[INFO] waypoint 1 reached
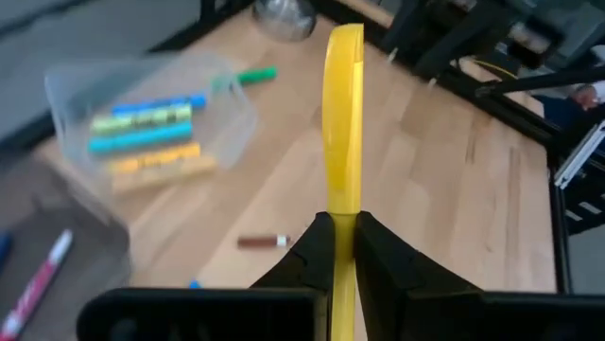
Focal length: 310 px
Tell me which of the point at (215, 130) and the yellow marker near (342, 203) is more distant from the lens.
the point at (215, 130)
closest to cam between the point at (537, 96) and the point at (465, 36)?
the point at (465, 36)
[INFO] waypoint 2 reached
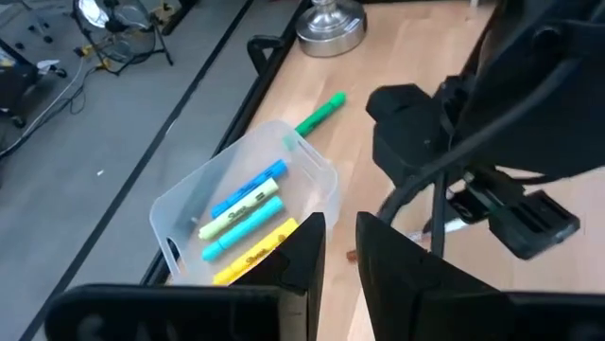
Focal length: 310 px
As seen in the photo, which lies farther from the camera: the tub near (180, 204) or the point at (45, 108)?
the point at (45, 108)
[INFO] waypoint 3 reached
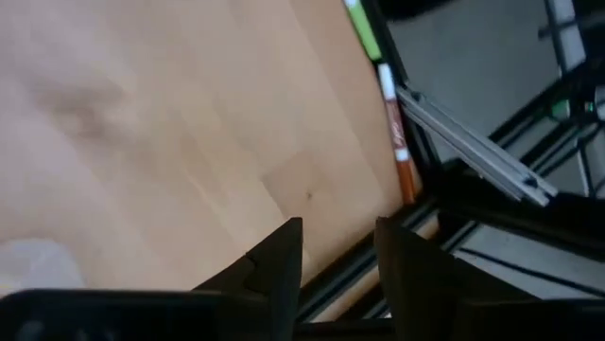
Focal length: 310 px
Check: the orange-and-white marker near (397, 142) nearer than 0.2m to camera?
no
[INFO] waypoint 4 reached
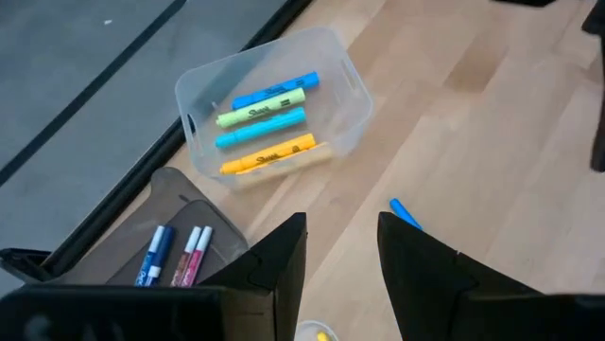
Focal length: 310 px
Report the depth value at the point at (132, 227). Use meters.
0.347m
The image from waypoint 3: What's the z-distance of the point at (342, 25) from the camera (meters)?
0.259m
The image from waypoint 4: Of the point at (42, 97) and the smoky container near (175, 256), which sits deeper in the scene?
the point at (42, 97)
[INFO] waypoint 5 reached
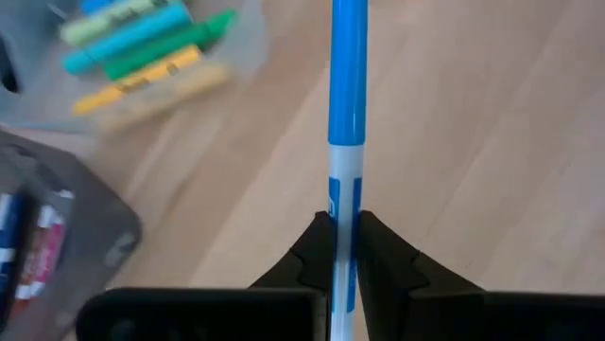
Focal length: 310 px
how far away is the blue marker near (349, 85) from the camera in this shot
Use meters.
0.086m
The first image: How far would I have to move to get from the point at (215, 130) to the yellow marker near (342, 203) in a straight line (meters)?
0.375m
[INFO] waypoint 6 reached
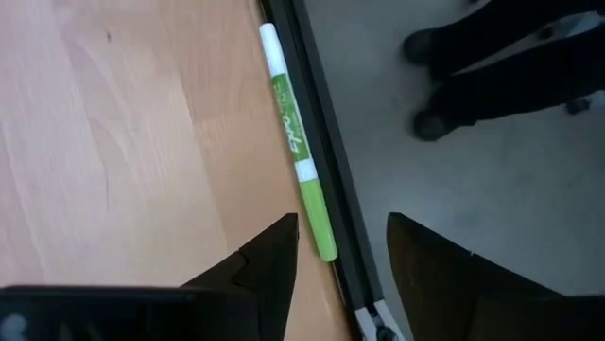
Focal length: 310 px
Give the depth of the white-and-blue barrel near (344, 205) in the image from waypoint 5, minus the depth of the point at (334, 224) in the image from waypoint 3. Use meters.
-0.193m
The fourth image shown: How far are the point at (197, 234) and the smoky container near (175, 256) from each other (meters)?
0.037m
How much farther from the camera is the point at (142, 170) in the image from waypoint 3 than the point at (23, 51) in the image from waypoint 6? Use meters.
0.070m
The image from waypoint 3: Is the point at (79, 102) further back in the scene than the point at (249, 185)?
no
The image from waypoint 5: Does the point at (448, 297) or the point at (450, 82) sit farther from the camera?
the point at (450, 82)
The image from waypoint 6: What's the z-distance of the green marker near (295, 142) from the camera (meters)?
0.170m
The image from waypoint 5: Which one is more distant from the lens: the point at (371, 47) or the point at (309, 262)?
the point at (371, 47)
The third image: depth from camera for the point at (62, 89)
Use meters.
0.190m
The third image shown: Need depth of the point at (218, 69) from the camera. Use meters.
0.226m
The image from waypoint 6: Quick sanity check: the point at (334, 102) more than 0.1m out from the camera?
yes
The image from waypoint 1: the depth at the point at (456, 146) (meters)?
0.597m
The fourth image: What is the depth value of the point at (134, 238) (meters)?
0.351m
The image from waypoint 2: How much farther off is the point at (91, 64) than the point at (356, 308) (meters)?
2.291m
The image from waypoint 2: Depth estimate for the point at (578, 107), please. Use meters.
0.122m
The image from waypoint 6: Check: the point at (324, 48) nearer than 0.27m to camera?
yes
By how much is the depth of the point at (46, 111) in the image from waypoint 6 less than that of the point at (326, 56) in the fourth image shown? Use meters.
0.261m
